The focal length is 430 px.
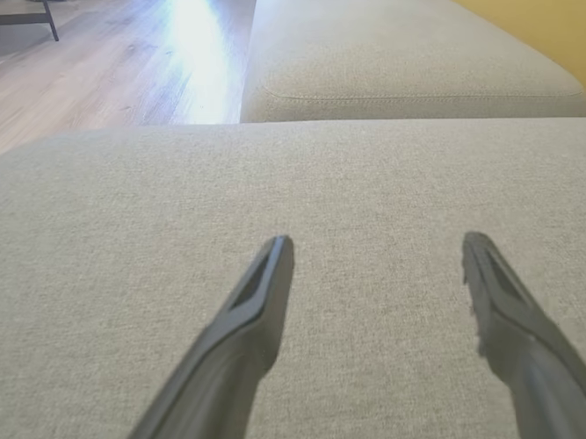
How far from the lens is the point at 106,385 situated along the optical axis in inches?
8.42

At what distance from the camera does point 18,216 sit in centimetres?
33.5

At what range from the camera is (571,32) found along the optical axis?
0.705m

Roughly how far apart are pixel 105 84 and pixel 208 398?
5.654ft

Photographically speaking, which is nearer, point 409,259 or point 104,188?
point 409,259

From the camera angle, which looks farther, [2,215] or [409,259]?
[2,215]

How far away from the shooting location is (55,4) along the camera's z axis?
8.734 ft

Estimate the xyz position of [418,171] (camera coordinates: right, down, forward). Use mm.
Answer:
(101, -39, 336)

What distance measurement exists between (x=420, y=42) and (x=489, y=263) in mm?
715

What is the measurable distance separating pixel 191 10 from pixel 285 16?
6.468ft

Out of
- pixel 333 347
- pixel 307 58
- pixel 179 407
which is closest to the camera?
pixel 179 407

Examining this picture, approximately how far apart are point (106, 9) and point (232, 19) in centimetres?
73.8

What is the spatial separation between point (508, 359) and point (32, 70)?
6.591ft

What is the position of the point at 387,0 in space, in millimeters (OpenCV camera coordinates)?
(226, -533, 1001)

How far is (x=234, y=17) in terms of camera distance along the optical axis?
2458mm

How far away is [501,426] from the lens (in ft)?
0.576

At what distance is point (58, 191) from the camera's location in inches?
14.07

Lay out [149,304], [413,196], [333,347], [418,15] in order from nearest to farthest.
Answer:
[333,347]
[149,304]
[413,196]
[418,15]

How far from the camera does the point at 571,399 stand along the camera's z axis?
2.22 inches

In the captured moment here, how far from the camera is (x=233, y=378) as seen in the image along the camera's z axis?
75 millimetres

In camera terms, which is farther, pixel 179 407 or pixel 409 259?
pixel 409 259

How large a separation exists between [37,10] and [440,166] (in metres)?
2.949

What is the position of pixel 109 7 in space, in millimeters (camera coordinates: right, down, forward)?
(-1042, -1221, 2630)
